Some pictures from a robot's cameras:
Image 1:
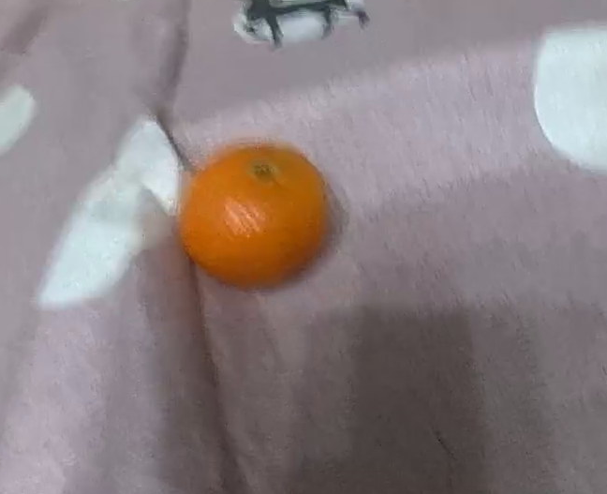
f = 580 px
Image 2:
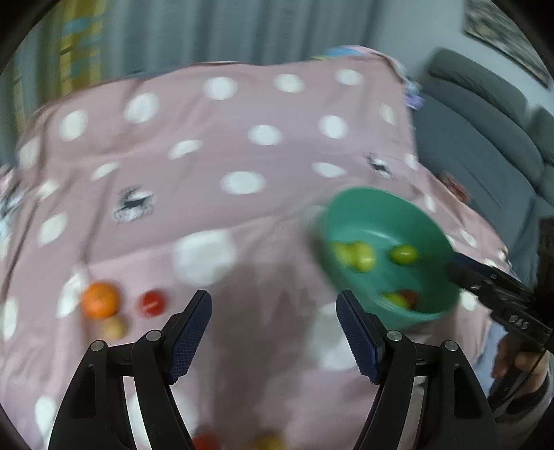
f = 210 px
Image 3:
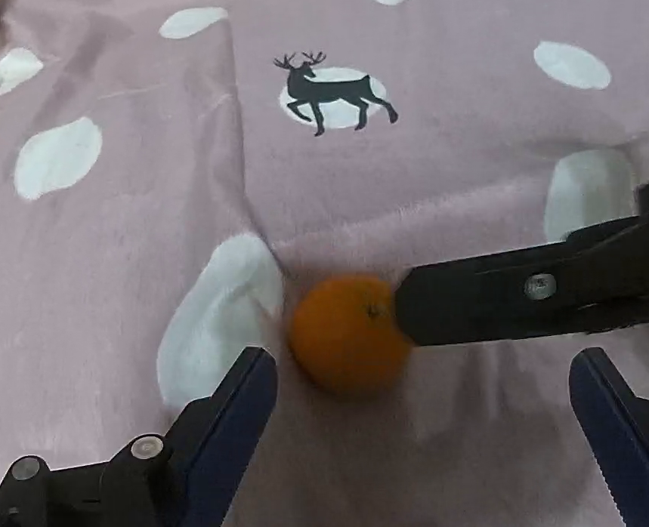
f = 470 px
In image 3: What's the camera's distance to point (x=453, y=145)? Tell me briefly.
Around 24.8 cm.
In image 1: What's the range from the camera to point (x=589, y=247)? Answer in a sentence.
The depth is 16.4 cm.
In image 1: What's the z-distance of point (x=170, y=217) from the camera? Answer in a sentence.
The depth is 17.1 cm.
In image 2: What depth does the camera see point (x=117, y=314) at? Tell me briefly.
Somewhere near 17.8 cm.
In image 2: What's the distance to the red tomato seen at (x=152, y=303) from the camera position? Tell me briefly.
About 18.6 cm.
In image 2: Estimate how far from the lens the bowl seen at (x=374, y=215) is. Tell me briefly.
Looks like 30.7 cm.
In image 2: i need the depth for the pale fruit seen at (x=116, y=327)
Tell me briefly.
Approximately 15.7 cm.
